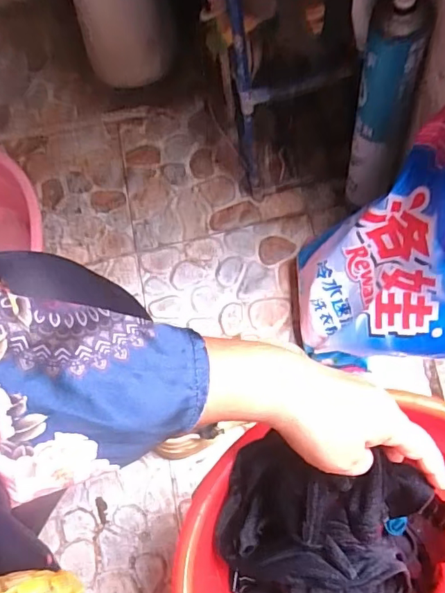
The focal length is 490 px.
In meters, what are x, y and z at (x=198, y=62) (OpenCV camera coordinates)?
(-0.040, -0.364, 0.982)

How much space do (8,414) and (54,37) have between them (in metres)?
1.093

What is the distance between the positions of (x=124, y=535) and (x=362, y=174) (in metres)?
0.649

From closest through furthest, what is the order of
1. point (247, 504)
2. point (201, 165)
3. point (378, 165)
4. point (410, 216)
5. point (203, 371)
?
point (203, 371)
point (247, 504)
point (410, 216)
point (378, 165)
point (201, 165)

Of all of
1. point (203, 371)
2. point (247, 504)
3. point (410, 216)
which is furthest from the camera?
point (410, 216)

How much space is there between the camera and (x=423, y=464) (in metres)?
0.314

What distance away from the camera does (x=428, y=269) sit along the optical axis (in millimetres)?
613

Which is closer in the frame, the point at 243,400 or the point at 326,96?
the point at 243,400

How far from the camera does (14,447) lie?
0.240 metres

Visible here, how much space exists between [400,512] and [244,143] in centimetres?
71.5

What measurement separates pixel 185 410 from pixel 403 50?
52.2cm

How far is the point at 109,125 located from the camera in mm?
999

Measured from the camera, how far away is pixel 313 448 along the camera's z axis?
0.940 ft

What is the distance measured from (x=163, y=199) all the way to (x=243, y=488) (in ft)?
2.086

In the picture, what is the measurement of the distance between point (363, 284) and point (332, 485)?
1.279 feet

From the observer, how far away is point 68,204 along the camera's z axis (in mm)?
952

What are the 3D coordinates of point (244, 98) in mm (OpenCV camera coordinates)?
(28, -229, 723)

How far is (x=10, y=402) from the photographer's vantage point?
23.2cm

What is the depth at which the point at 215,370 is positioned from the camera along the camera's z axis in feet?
0.924

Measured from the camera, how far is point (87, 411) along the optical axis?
247mm

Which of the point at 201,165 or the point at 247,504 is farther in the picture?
the point at 201,165

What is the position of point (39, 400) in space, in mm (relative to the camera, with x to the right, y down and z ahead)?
(-90, 55, 237)

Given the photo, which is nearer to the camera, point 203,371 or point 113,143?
point 203,371
